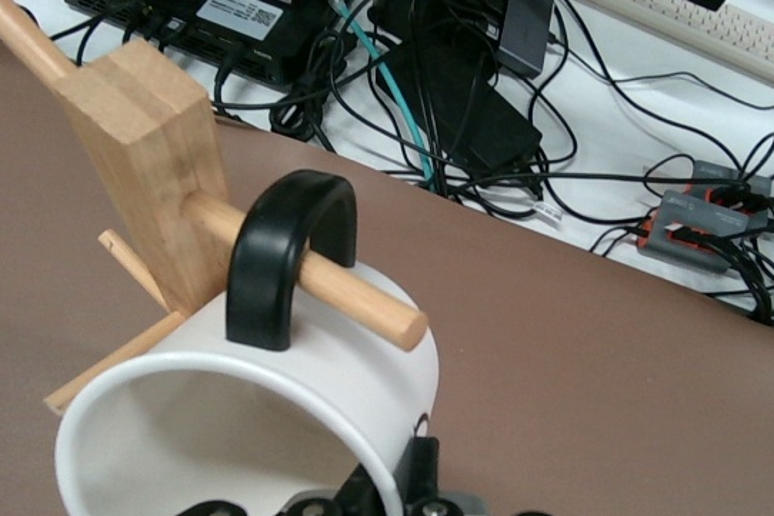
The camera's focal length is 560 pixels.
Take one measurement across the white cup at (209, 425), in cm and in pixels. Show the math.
Real span ≈ 8.2 cm
Opposite edges: (79, 394), (394, 469)
Apparent span = √((394 − 79)² + (469 − 394)²) = 324 px
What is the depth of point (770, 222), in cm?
57.1
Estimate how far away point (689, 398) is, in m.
0.506
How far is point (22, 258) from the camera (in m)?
0.447
